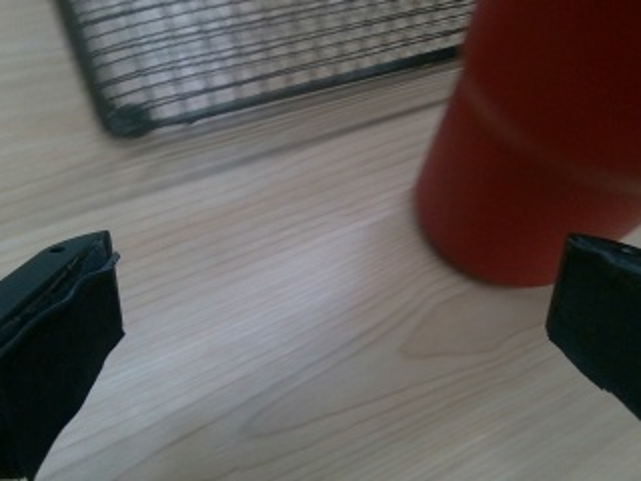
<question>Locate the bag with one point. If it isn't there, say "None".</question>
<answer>None</answer>
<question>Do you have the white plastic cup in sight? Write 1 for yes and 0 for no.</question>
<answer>0</answer>
